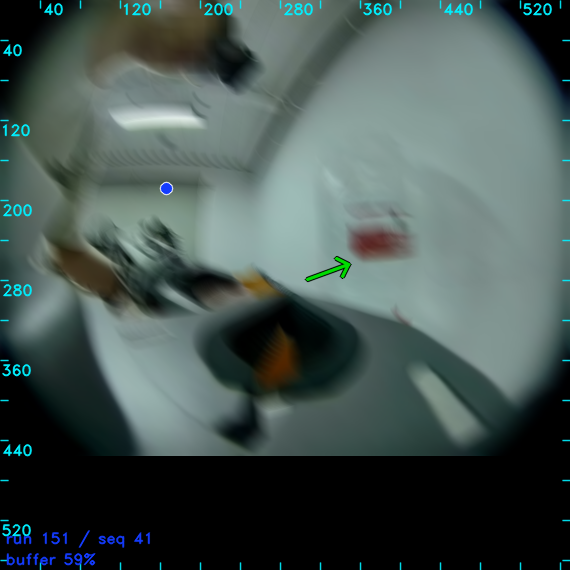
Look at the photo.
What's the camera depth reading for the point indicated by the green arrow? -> 0.9 ft.
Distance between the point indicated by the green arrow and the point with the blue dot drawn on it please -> 12.4 ft.
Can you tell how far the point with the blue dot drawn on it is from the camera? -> 8.0 ft.
